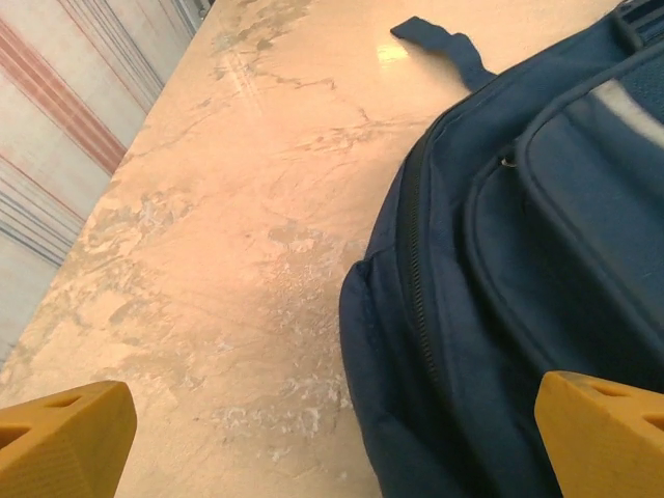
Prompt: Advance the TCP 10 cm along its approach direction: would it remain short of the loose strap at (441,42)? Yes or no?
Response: yes

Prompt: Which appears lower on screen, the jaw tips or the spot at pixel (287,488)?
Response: the spot at pixel (287,488)

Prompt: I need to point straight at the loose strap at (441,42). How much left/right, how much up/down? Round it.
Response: 8 cm to the right / 8 cm up

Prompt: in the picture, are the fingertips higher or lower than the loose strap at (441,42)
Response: lower

